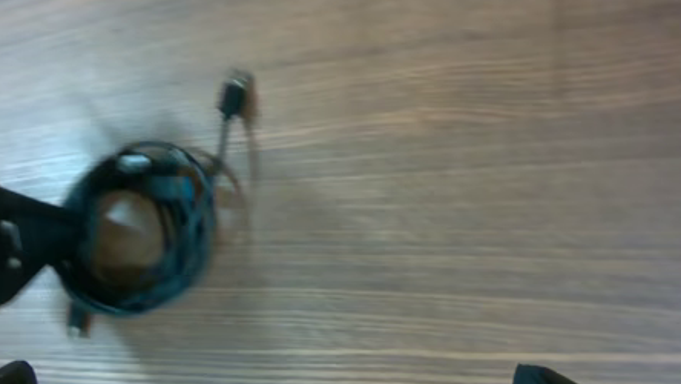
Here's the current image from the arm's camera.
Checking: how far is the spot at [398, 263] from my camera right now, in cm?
around 27.3 cm
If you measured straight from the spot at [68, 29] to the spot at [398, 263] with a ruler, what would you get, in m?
around 0.293 m
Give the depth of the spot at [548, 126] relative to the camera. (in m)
around 0.271 m
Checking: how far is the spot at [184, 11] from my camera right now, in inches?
around 13.1 in
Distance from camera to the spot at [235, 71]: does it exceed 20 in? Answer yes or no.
no
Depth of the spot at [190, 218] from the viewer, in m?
around 0.301 m
